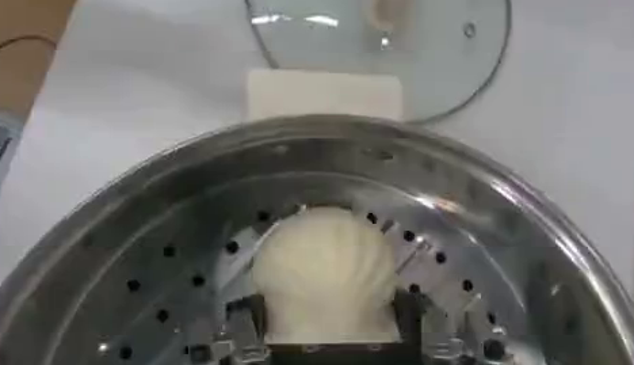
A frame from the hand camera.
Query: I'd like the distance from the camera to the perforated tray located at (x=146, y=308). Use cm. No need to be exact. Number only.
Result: 22
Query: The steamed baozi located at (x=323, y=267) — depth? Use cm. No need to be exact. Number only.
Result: 20
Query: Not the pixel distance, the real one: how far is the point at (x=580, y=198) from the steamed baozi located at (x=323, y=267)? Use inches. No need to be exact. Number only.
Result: 14
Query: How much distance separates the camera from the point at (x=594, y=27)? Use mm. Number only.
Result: 502
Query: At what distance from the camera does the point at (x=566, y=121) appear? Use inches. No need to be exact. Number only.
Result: 18
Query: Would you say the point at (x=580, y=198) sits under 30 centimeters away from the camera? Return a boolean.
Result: False
